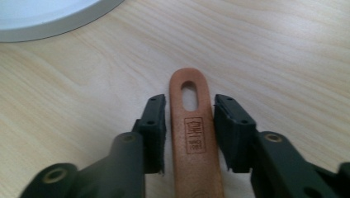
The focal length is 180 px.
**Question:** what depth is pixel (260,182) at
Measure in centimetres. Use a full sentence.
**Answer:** The depth of pixel (260,182) is 6.5 cm.

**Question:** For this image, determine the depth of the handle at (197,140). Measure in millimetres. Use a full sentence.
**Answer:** The handle at (197,140) has a depth from the camera of 85 mm.

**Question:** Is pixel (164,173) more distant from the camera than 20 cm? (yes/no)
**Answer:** No

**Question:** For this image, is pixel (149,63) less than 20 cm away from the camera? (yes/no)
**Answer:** Yes

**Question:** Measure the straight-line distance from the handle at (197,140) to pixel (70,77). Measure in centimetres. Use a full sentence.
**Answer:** The handle at (197,140) and pixel (70,77) are 9.9 cm apart.

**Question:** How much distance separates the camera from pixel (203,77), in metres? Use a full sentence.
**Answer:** Pixel (203,77) is at a depth of 0.117 m.

